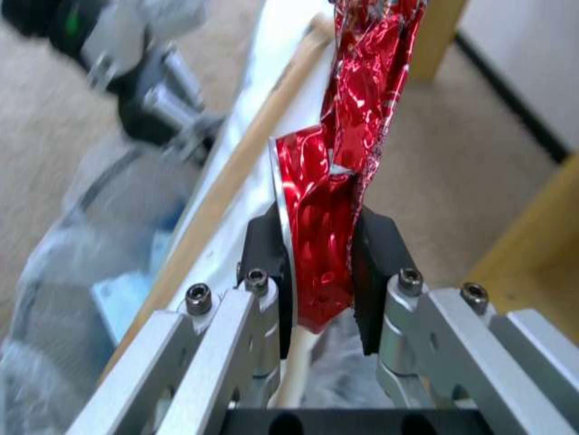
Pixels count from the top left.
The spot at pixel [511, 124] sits 971 millimetres from the camera.
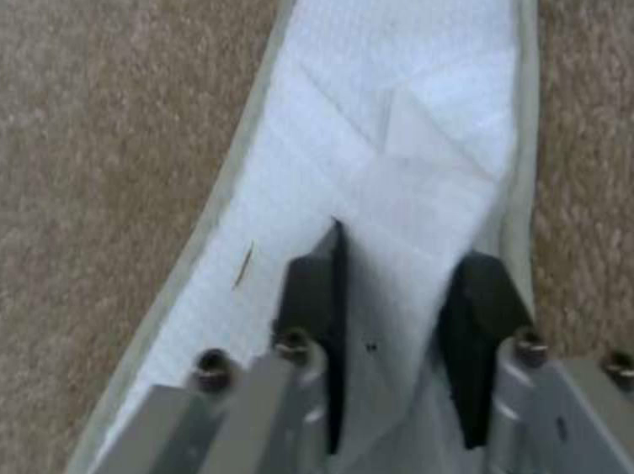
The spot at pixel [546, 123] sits 136 millimetres from the camera.
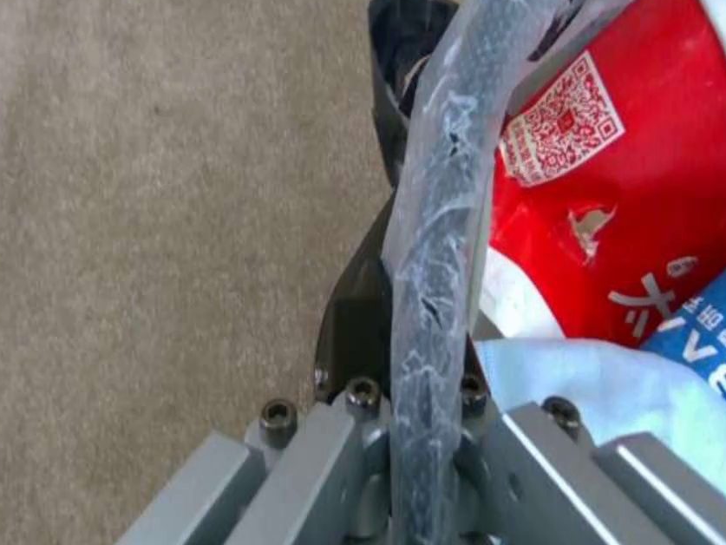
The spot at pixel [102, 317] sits 375 millimetres from the camera.
